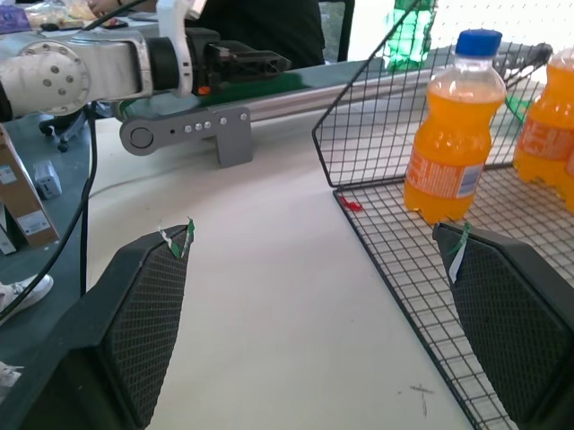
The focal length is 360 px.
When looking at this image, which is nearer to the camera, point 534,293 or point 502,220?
point 534,293

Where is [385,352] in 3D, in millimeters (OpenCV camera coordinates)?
(65, 88, 225)

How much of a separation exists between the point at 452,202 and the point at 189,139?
270 mm

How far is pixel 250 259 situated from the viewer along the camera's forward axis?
29.8 cm

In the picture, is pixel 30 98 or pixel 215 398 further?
pixel 30 98

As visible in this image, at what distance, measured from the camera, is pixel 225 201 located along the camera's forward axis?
1.208 feet

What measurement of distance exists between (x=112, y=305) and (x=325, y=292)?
0.218 meters

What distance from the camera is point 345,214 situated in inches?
13.41

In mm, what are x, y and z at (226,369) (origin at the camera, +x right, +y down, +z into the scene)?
(-35, 97, 220)

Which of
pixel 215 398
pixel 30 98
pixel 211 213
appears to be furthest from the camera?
pixel 211 213

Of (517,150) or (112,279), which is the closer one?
(112,279)

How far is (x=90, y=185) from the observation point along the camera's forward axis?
395 millimetres

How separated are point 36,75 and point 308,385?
0.302 m

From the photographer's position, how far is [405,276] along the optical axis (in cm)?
27.5

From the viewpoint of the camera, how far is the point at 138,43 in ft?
1.039

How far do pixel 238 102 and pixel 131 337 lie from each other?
36.9 centimetres

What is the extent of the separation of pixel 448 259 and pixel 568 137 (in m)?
0.337

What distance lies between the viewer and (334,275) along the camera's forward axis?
279mm

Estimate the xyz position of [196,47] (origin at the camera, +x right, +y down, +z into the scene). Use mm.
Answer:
(-85, -164, 345)

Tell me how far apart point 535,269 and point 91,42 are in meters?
0.354

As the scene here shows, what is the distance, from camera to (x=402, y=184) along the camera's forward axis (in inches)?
15.03

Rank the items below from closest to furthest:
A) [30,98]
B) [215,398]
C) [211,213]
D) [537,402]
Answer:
1. [537,402]
2. [215,398]
3. [30,98]
4. [211,213]

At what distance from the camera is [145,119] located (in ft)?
1.158
